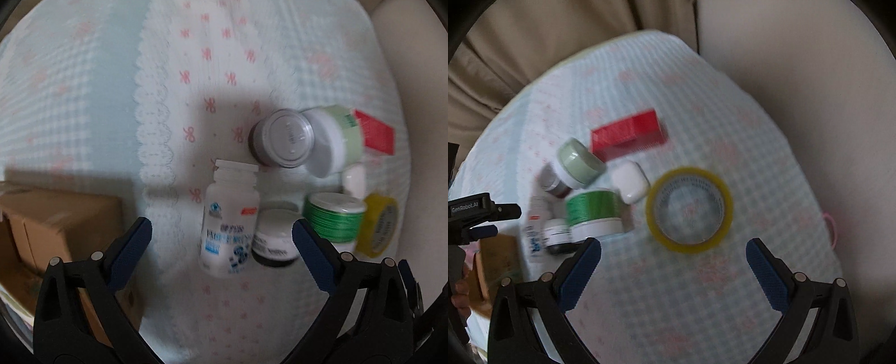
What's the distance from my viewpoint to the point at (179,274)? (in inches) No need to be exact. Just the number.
6
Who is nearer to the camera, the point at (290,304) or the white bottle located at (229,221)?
white bottle located at (229,221)
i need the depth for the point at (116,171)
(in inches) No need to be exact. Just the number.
6
